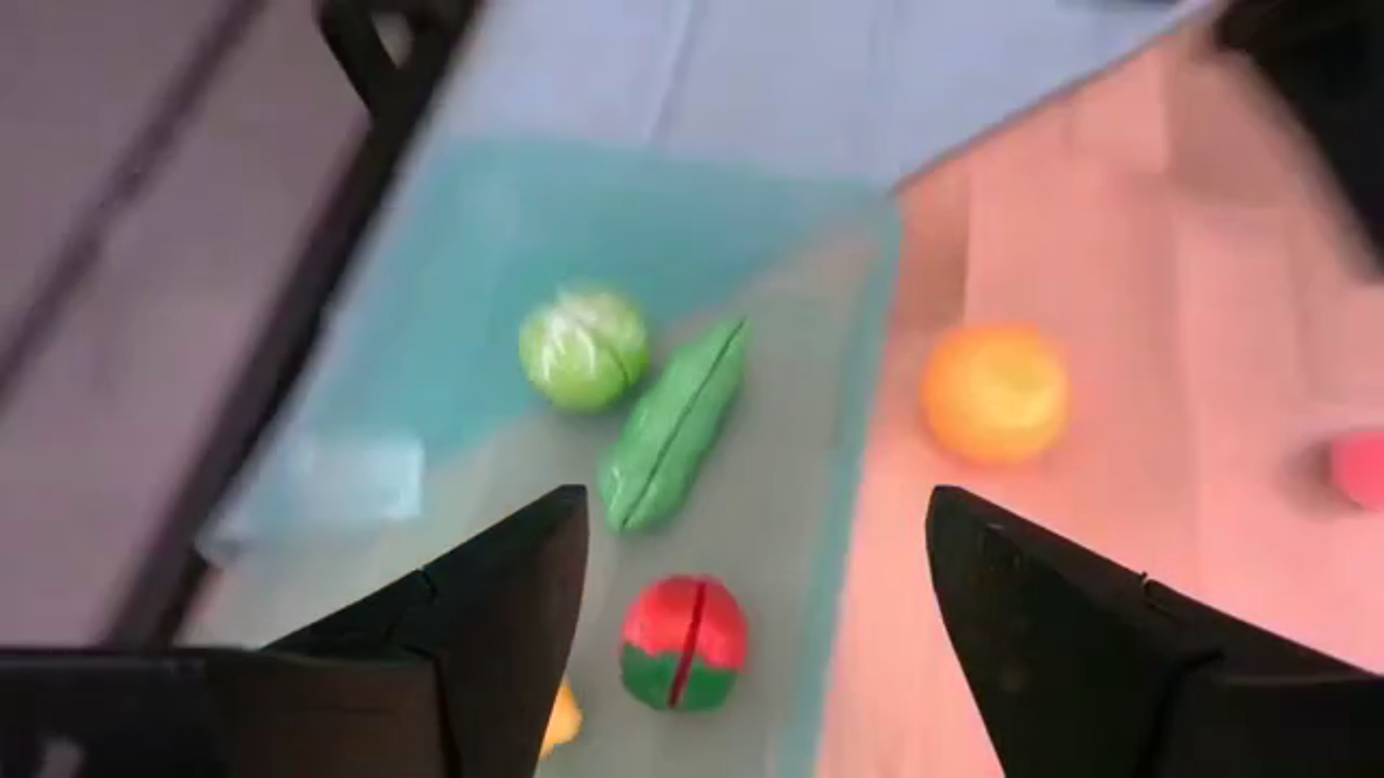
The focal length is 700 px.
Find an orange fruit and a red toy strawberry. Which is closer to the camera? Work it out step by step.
Orange fruit: at (997, 387), depth ~ 25.2 cm
Red toy strawberry: at (684, 634), depth ~ 22.5 cm
Compare the depths: 22.5 < 25.2
Answer: red toy strawberry
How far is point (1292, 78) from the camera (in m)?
0.162
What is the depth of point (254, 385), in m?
0.301
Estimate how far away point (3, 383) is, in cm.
132.9
